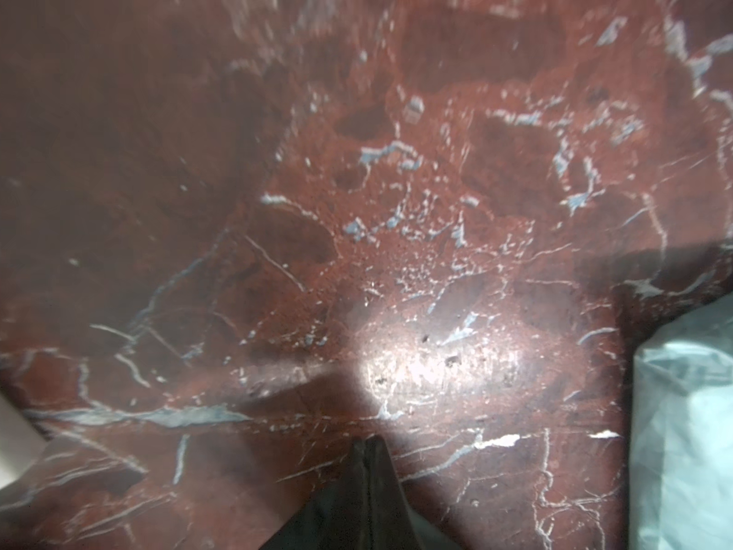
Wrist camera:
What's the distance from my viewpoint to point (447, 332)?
~11.9 centimeters
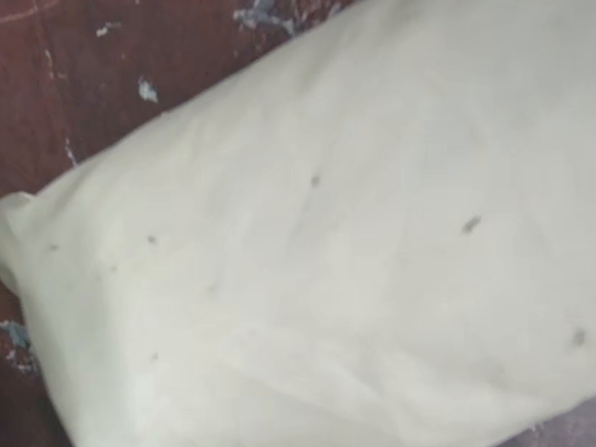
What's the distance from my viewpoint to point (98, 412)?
~6.3 centimeters
